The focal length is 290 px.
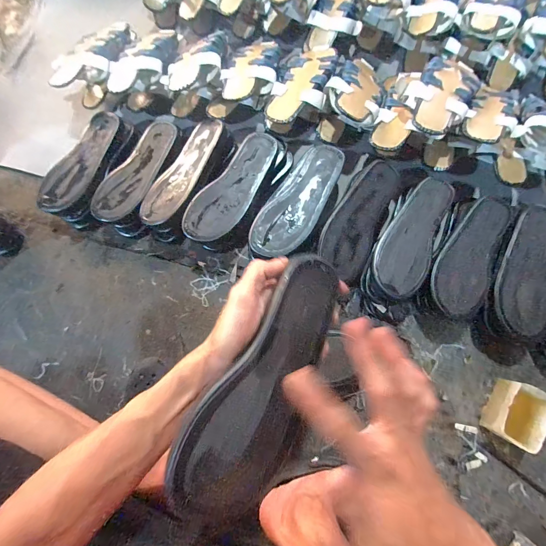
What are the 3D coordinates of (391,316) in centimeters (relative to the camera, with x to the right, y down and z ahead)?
(23.3, 8.5, 57.3)

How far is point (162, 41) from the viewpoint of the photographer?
0.655 m

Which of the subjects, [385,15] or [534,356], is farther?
[385,15]

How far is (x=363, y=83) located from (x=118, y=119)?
51.7 centimetres

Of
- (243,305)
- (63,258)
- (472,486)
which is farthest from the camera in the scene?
(63,258)

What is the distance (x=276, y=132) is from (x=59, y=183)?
0.462m

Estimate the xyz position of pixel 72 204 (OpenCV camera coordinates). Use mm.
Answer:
(-417, -142, 605)

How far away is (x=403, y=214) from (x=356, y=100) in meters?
0.234

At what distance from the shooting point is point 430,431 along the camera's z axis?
1.660 ft

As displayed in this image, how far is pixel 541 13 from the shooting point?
609 millimetres

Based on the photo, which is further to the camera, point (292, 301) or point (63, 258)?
point (63, 258)

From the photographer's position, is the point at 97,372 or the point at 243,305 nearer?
the point at 243,305

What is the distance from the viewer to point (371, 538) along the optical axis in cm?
19.2

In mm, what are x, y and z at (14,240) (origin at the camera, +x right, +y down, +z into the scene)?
(-556, -69, 624)

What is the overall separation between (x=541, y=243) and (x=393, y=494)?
548 mm

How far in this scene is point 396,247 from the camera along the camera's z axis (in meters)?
0.532

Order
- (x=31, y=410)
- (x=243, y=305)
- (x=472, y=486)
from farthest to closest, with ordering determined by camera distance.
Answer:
(x=472, y=486) > (x=31, y=410) > (x=243, y=305)

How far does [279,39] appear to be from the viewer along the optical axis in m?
0.710

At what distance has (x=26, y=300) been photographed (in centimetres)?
62.3

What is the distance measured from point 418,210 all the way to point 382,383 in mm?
418

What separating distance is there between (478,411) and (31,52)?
1299mm

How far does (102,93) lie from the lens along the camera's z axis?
686mm

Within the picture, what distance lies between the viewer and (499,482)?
0.503 m
